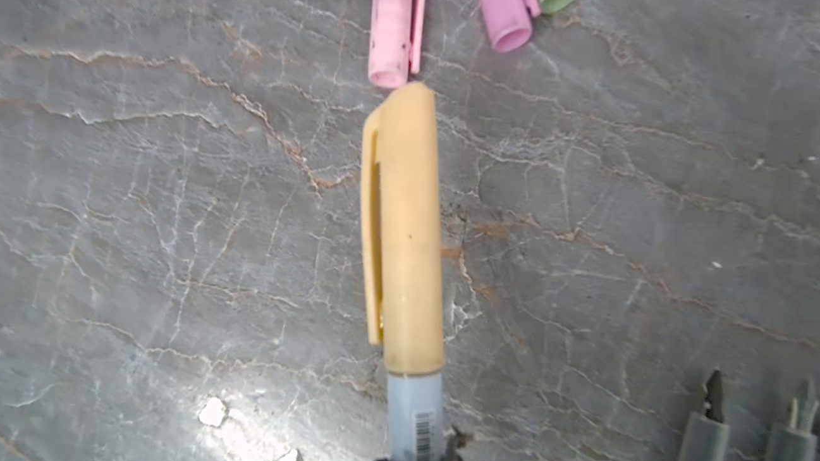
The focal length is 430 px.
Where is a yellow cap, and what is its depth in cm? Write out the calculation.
Position in the image: (401, 210)
Endpoints: (395, 90), (406, 374)
Apparent size = √((406 - 395)² + (374 - 90)²) = 284 px
True size ≈ 5.6 cm
Distance = focal length · true size / apparent size = 430 · 5.6 / 284 = 8.5 cm
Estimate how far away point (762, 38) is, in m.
0.143
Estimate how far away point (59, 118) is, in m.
0.159
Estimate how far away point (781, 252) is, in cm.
13.6
